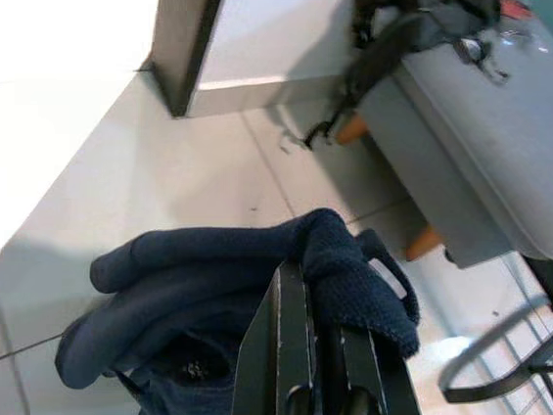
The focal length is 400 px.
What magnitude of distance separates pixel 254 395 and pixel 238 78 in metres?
0.884

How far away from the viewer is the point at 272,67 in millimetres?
903

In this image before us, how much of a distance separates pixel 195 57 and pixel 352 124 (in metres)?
0.431

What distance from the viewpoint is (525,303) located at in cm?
112.5

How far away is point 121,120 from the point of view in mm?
804

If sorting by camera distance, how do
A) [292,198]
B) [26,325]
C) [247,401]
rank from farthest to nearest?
1. [292,198]
2. [26,325]
3. [247,401]

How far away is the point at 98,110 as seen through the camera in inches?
31.23

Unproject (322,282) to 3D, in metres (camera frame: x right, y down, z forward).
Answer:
(0.010, 0.016, 0.085)

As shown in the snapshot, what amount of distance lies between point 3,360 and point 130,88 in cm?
54.0

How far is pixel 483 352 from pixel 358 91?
0.712 metres

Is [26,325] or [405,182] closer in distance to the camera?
[26,325]

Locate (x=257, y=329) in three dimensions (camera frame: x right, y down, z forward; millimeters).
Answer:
(-4, 24, 78)

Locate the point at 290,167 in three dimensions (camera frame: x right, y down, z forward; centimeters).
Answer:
(3.2, -9.3, 93.8)

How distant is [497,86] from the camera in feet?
2.501

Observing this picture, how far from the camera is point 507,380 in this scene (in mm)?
823

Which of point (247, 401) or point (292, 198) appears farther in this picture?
point (292, 198)

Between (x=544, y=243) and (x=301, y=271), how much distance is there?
29.48 inches

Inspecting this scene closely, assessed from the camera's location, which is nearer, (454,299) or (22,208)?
(22,208)

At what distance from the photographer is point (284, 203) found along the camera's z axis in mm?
894

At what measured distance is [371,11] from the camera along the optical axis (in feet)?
2.654

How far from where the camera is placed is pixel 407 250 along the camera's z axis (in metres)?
1.008

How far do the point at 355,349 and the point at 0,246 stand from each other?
0.732 meters

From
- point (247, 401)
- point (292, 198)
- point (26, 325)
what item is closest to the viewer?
point (247, 401)
